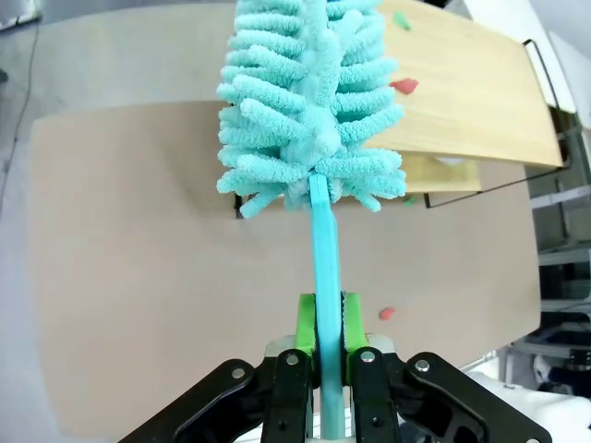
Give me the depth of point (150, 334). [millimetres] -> 503 mm
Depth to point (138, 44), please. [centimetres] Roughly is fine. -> 142 cm
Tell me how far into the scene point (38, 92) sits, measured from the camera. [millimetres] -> 1234 mm
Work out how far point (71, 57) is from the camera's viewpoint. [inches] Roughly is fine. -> 51 in
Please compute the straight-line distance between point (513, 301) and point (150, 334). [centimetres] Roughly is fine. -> 85 cm
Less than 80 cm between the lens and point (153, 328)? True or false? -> true
